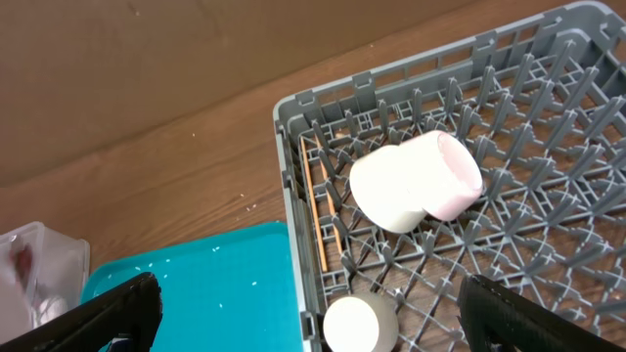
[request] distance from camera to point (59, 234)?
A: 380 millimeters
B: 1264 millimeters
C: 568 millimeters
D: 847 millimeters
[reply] C: 568 millimeters
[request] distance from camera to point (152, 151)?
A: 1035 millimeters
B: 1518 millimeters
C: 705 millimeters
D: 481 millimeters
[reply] C: 705 millimeters
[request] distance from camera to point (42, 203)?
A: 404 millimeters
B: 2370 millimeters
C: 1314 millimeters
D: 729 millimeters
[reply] D: 729 millimeters
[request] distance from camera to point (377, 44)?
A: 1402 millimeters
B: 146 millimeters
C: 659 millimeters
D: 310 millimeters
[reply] C: 659 millimeters
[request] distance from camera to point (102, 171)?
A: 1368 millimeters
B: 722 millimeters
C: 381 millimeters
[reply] B: 722 millimeters
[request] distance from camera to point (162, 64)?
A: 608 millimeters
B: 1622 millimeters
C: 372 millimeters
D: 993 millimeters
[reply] A: 608 millimeters
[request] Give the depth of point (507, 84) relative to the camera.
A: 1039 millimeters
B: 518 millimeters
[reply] B: 518 millimeters
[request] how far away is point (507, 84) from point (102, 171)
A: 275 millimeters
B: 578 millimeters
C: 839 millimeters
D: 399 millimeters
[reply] C: 839 millimeters
